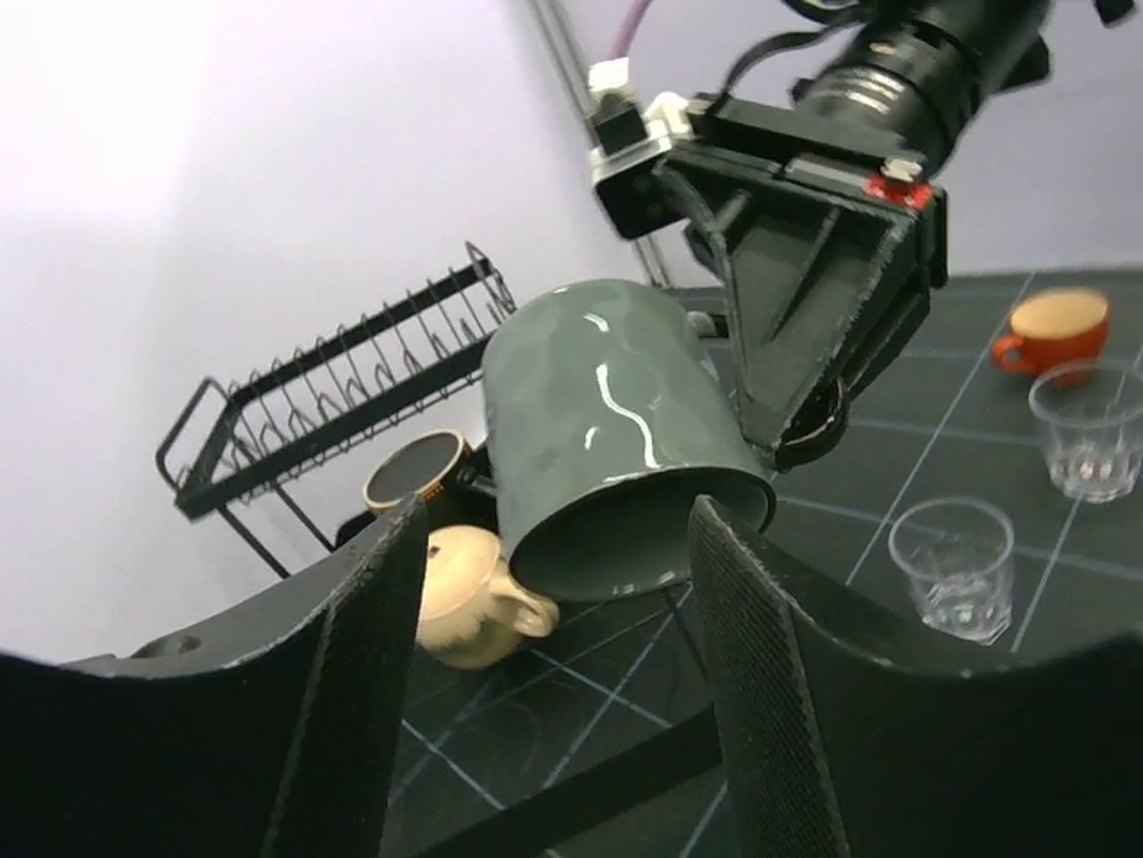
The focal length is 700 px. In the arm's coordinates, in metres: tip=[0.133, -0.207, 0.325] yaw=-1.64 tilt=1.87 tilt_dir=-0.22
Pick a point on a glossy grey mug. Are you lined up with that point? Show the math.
Glossy grey mug: pixel (613, 424)
Where the gripper would land if lowered straight down: below the image
Error right in the image ~ 0.010 m
Error up in the image ~ 0.058 m
Image right, in the arm's axes = (cos(yaw), sin(yaw)) = (cos(-1.64), sin(-1.64)) = (-0.069, -0.998)
Image up, in the arm's axes = (-sin(yaw), cos(yaw)) = (0.998, -0.069)
Move = error right * image right + error up * image up = 0.010 * (-0.069, -0.998) + 0.058 * (0.998, -0.069) = (0.057, -0.014) m
Target = tip + move = (0.133, -0.207) + (0.057, -0.014) = (0.190, -0.221) m
Length of the move = sqrt(0.057**2 + (-0.014)**2) = 0.059 m
Lined up (within 0.02 m)? 0.059 >= 0.02, so no
